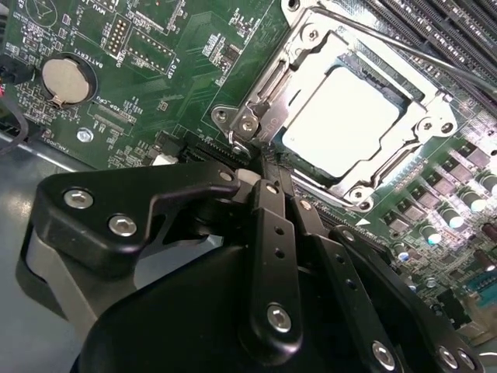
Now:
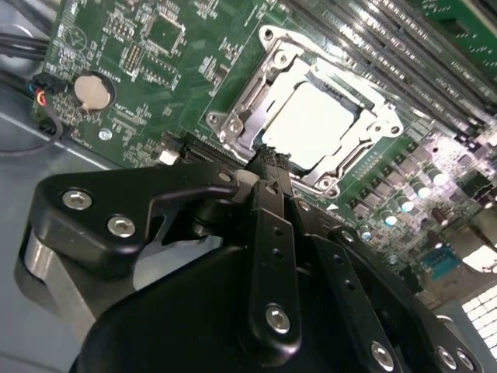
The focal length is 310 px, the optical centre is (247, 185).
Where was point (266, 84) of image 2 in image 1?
[290, 69]
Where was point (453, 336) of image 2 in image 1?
on the gripper
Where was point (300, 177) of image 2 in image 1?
[328, 187]
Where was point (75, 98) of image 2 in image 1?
[45, 88]
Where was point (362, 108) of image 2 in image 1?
[410, 100]
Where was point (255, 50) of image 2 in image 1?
[275, 24]
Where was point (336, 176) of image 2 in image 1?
[371, 185]
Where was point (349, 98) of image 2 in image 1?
[394, 86]
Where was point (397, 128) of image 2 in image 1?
[449, 126]
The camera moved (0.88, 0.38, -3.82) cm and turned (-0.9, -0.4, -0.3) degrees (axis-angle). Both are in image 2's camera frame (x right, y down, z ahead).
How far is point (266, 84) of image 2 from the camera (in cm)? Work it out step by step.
In image 1: (290, 69)
Lens distortion: small
With the camera's turn undone = (290, 69) rotated by (0.9, 0.4, 0.3) degrees = (293, 64)
Parallax in x = 293 - 266 = 27 px
Pixels from centre = 293 - 247 = 46 px
Depth = (focal length × move right - pixels from centre × move ahead) / parallax = (310 × 0.88 - 46 × (-3.82)) / 27 = (272.8 - (-175.72)) / 27 = 448.52 / 27 = 16.6 cm
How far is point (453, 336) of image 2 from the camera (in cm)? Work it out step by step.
In image 1: it moves with the camera, so can't triangulate
Depth by eye ≈ 8.5 cm
